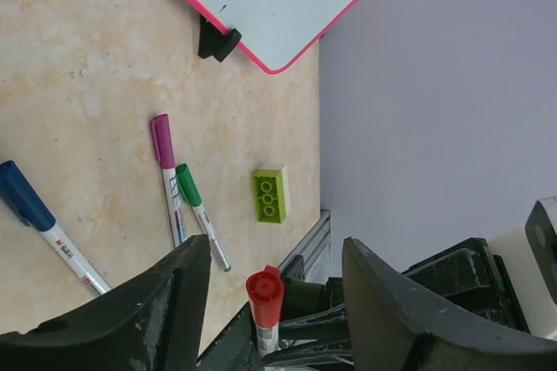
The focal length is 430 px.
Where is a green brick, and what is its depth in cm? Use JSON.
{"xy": [270, 180], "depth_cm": 51.0}
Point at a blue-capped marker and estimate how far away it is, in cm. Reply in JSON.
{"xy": [9, 183], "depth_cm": 20.7}
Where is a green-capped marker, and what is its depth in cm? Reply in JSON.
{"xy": [188, 190], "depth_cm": 36.4}
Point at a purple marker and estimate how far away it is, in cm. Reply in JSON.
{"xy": [159, 123], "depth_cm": 32.0}
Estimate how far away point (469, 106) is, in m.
0.746
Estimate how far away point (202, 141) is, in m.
0.397
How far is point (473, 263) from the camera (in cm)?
21.5
